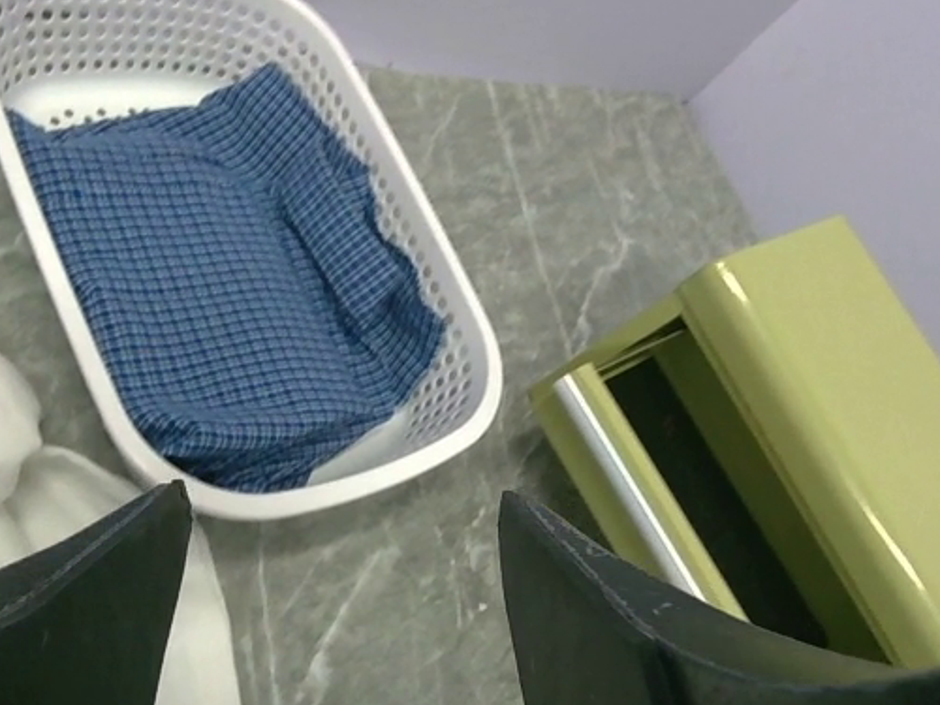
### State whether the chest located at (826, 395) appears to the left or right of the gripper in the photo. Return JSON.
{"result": "right"}

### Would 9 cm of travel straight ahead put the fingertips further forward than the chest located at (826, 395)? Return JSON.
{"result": false}

